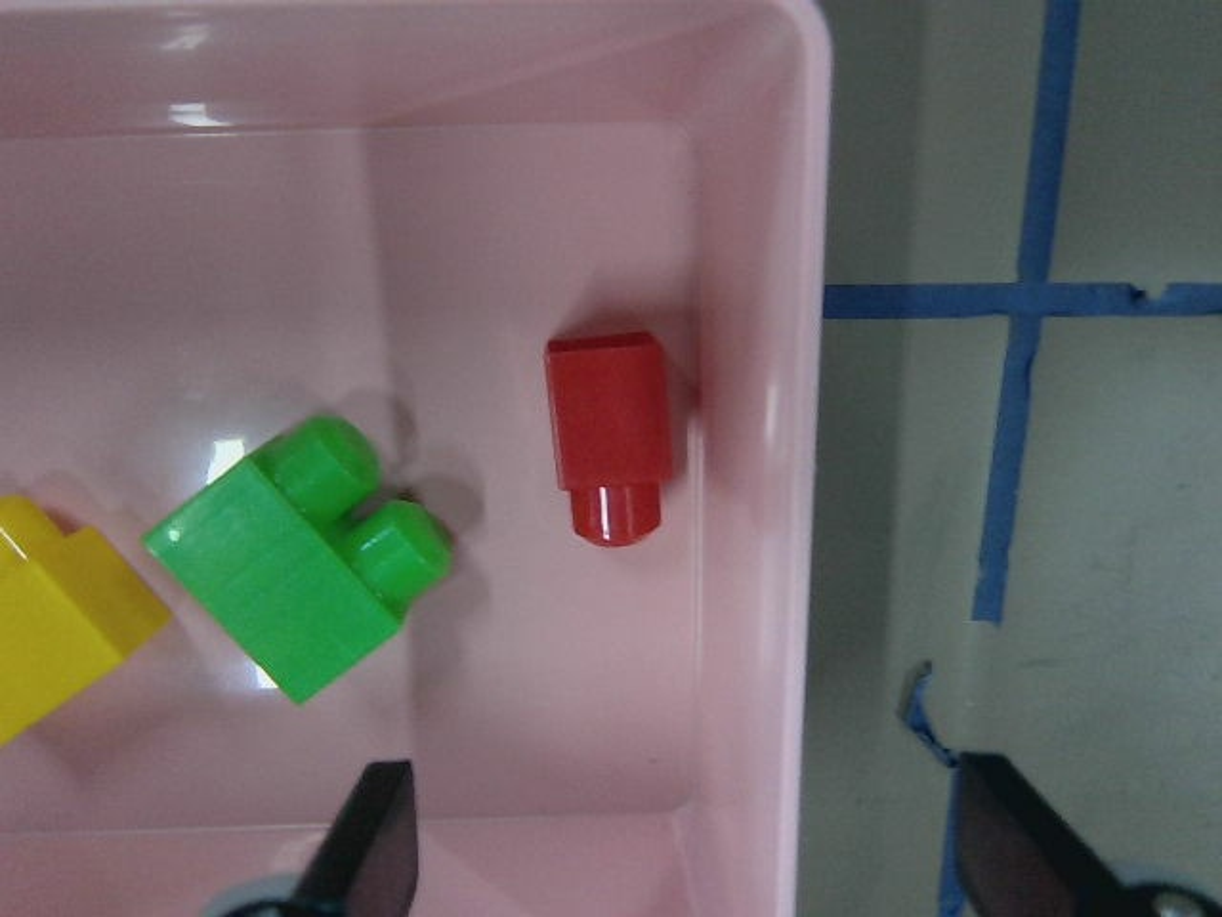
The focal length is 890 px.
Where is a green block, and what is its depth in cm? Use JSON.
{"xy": [308, 583], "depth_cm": 24.2}
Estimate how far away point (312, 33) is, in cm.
16.4
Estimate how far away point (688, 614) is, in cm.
28.4
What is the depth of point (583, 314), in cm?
26.1
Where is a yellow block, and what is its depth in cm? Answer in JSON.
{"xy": [79, 610], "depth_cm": 24.5}
